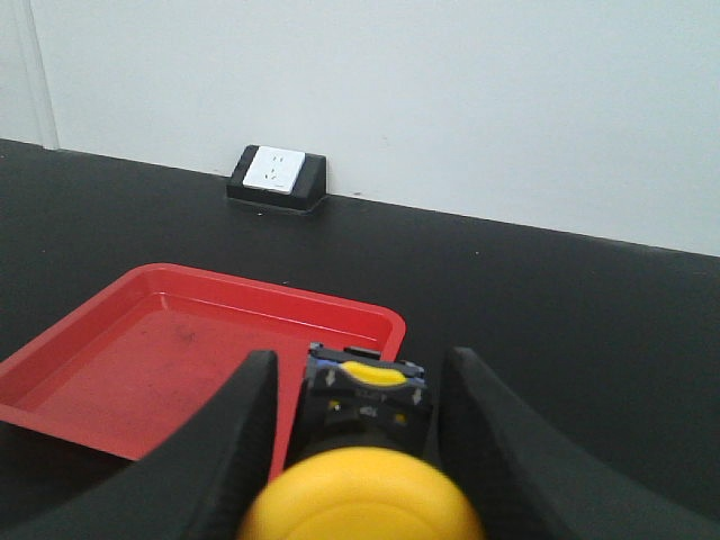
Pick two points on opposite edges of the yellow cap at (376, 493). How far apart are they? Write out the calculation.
Actual size ~ 3.1 cm
Edge pixels: (261, 493), (461, 493)
Size in pixels = 461 - 261 = 200 px
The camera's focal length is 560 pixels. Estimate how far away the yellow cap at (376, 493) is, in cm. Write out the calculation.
Depth = focal length * actual size / size in pixels = 560 * 3.1 / 200 = 8.7 cm
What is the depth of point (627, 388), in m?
0.561
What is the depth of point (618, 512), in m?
0.067
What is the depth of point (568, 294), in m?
0.715
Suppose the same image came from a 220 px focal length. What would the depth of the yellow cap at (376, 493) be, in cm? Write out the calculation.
Depth = focal length * actual size / size in pixels = 220 * 3.1 / 200 = 3.4 cm
